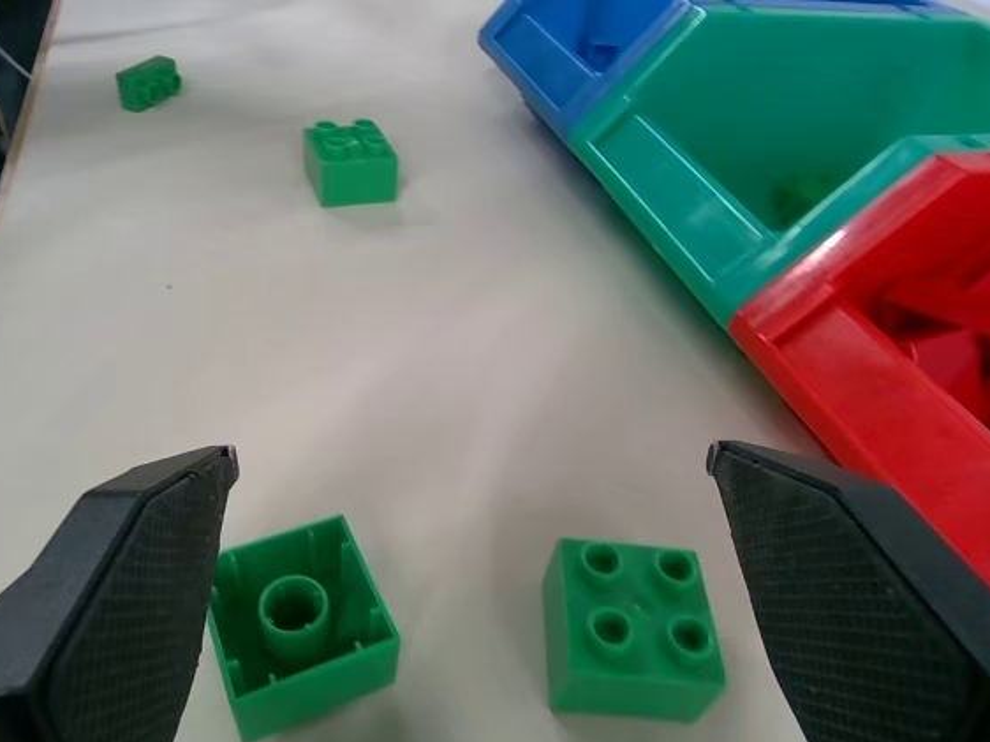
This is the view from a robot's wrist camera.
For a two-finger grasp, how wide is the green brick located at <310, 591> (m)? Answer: Around 0.030 meters across.
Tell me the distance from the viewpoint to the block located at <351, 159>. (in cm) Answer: 26.8 centimeters or so.
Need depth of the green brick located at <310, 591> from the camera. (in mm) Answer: Close to 131 millimeters.
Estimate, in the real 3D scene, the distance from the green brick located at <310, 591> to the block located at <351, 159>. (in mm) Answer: approx 190 millimeters
